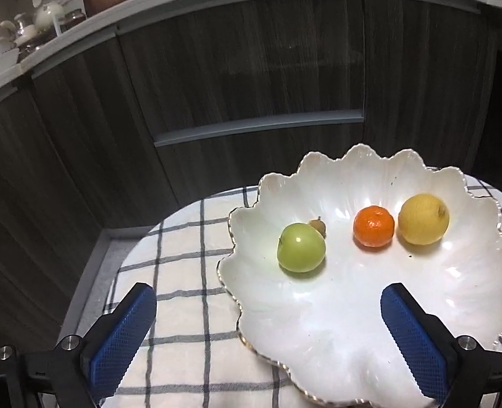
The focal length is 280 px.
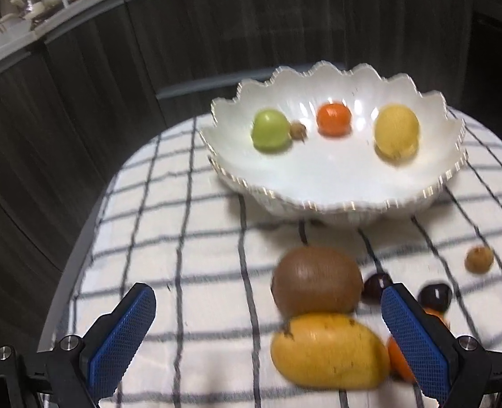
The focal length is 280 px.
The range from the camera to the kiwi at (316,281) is 0.16 meters.
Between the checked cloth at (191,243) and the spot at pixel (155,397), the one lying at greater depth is the checked cloth at (191,243).
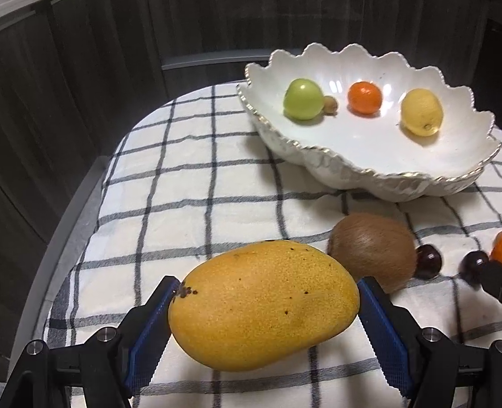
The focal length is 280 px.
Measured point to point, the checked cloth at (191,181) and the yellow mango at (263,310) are 0.20 meters apart.
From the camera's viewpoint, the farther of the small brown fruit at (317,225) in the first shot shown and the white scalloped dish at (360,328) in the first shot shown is the small brown fruit.
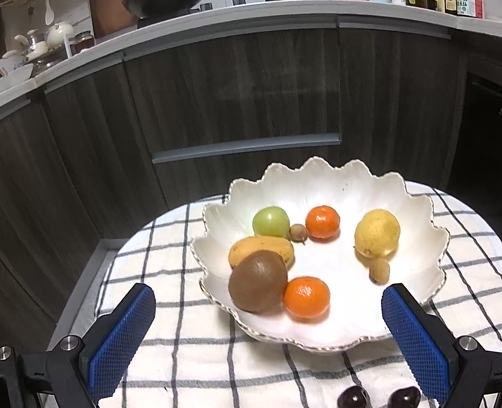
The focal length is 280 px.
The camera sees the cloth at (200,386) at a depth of 0.22 meters.
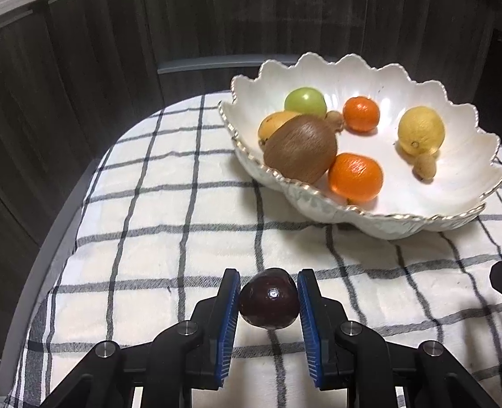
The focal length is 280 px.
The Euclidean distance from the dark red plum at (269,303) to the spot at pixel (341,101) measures 0.31 meters.
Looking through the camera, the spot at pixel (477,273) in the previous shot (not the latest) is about 0.26 meters away.
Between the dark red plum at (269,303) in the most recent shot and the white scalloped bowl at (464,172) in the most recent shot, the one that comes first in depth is the dark red plum.
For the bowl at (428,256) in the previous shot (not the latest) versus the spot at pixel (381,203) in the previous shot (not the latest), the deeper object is the spot at pixel (381,203) in the previous shot (not the latest).
